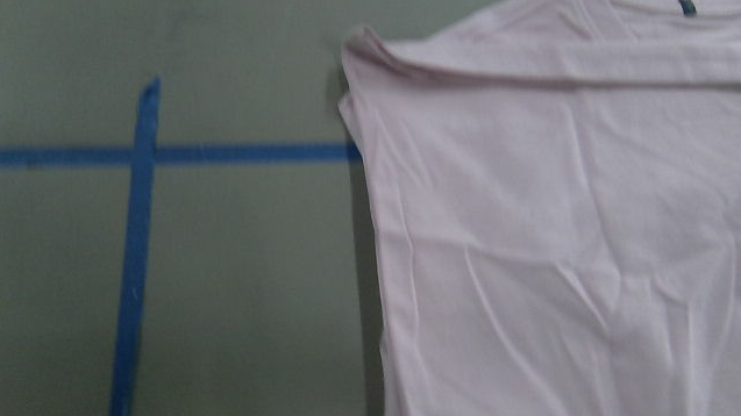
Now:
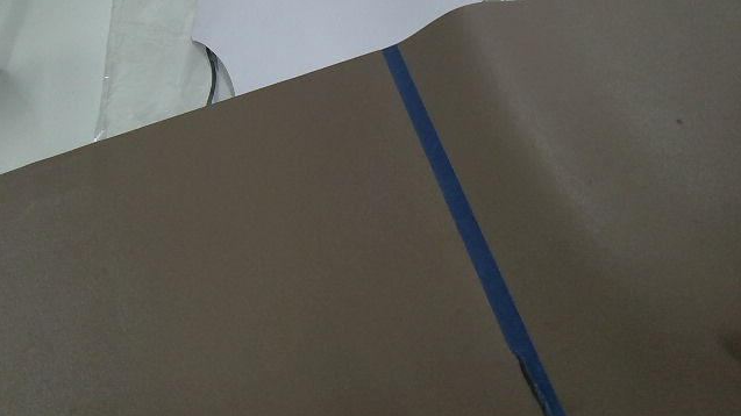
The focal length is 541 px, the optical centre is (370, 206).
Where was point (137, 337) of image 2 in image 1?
out of view
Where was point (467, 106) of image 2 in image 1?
out of view
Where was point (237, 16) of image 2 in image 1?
out of view
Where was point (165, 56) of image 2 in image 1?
out of view
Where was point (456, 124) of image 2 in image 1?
out of view
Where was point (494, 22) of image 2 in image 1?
out of view
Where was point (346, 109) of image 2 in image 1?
out of view
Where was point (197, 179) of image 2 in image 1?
out of view
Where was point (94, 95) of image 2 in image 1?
out of view
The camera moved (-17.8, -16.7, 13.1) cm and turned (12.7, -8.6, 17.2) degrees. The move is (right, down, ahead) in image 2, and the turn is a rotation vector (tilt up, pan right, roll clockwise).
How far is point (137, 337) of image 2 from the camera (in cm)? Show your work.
In image 1: out of view, so can't triangulate
Estimated depth ≈ 26.7 cm
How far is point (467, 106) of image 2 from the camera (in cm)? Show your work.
In image 1: out of view, so can't triangulate
Estimated depth ≈ 30.3 cm
